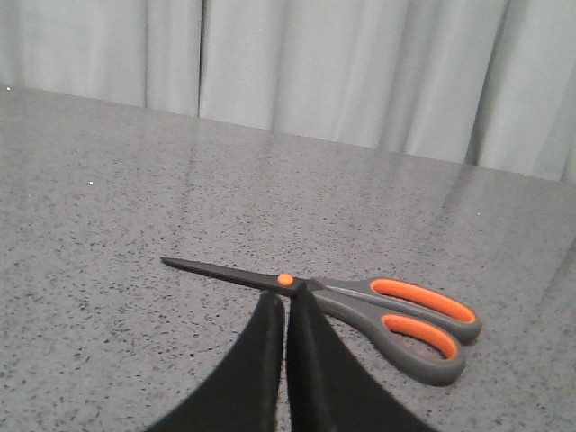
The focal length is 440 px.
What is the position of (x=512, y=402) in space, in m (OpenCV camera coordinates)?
(0.116, 0.106, 0.231)

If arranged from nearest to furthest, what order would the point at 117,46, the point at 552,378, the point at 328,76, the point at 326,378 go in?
the point at 326,378
the point at 552,378
the point at 117,46
the point at 328,76

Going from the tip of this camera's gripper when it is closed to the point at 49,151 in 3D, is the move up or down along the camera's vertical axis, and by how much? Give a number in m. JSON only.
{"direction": "up", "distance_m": 0.076}

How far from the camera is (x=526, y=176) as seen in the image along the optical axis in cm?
65.5

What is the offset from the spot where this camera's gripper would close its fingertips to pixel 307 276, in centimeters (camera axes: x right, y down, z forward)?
(1.3, 2.0, 18.5)

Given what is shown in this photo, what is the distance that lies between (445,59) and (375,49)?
94 mm

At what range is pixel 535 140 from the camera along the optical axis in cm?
64.3

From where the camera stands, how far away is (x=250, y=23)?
565mm

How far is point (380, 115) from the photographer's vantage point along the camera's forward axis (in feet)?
2.052

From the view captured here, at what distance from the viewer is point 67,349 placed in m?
0.205

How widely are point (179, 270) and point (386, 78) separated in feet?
1.419

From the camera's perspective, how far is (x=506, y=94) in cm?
62.8

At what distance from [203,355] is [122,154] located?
0.280 meters

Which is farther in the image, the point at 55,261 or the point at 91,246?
the point at 91,246

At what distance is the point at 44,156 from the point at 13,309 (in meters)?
0.217

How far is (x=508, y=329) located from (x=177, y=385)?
0.703ft

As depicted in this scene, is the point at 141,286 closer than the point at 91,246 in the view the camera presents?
Yes

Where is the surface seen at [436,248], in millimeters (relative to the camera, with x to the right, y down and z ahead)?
(126, 43, 380)

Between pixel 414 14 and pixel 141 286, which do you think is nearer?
pixel 141 286

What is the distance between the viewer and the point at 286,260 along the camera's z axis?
1.034ft

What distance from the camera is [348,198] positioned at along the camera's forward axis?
17.61 inches

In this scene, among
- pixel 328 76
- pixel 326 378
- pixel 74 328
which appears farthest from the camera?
pixel 328 76

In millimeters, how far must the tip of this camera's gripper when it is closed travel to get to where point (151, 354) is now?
123

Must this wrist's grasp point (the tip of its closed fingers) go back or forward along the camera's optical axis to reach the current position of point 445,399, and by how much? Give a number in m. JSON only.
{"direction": "forward", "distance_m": 0.108}

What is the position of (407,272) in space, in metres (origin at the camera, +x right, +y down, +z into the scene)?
(0.089, 0.056, 0.334)

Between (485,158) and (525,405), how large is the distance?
0.496 metres

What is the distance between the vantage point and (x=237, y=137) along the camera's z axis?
1.848 feet
